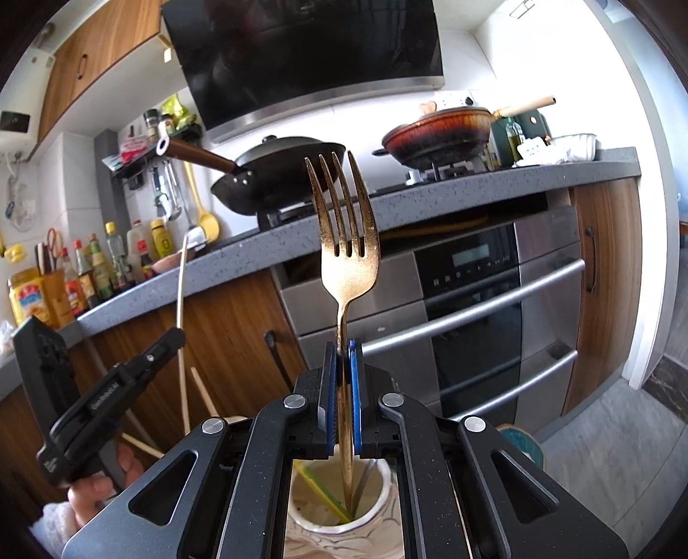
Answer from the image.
**Question:** Which is farther from the spot the photo was taken from, the steel oven near 486,310 or pixel 424,172?
Options: the steel oven near 486,310 | pixel 424,172
**Answer:** pixel 424,172

**Question:** Can you estimate how far the reddish-brown pan near 439,133 is from pixel 385,283?
Options: 40 cm | 69 cm
**Answer:** 40 cm

**Question:** Between the yellow-green stick near 320,495 and the steel oven near 486,310, how far is it?
Options: 33 cm | 53 cm
**Answer:** 33 cm

**Question:** How distant is pixel 446,211 from pixel 162,252?
Options: 94 cm | 176 cm | 51 cm | 329 cm
**Answer:** 94 cm

**Question:** Is the reddish-brown pan near 439,133 in front of the yellow-green stick near 320,495, as seen from the camera?
Options: No | Yes
**Answer:** No

**Question:** Which is the closer of the two, pixel 342,380 or pixel 446,211?
Options: pixel 446,211 | pixel 342,380
**Answer:** pixel 342,380

**Question:** How far is pixel 287,402 from where the picture was taken?
Options: 69 cm | 8 cm | 34 cm | 16 cm
**Answer:** 8 cm

